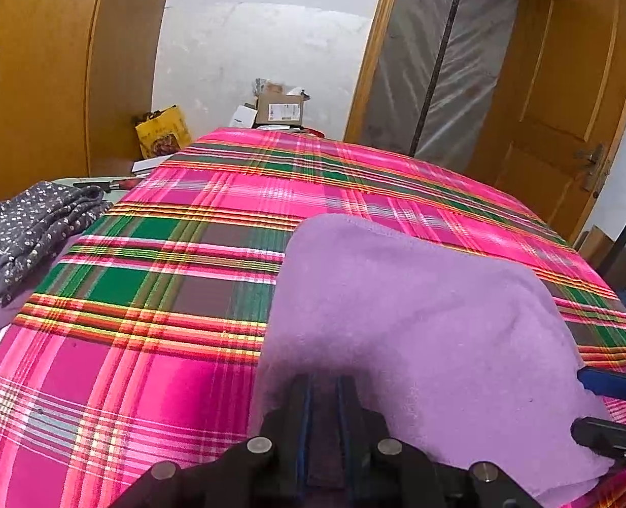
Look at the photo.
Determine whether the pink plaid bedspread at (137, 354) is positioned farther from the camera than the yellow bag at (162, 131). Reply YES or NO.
NO.
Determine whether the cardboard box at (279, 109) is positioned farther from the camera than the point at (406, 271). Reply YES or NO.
YES.
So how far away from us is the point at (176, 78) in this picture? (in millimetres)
About 1205 millimetres.
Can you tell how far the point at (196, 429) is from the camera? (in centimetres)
About 11.3 centimetres.
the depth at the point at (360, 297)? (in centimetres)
About 16.0 centimetres.
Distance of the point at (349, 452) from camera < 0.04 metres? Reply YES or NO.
NO.
